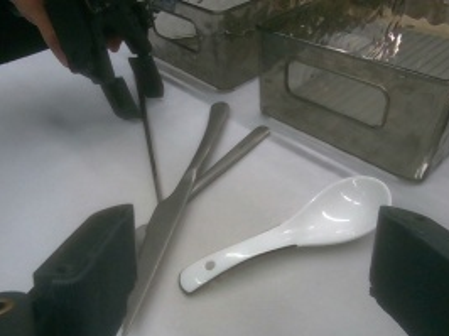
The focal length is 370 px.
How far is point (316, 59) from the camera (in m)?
0.253
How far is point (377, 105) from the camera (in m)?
0.258
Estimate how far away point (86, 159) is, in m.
0.308
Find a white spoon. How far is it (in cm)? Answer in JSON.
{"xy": [336, 218], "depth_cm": 23.4}
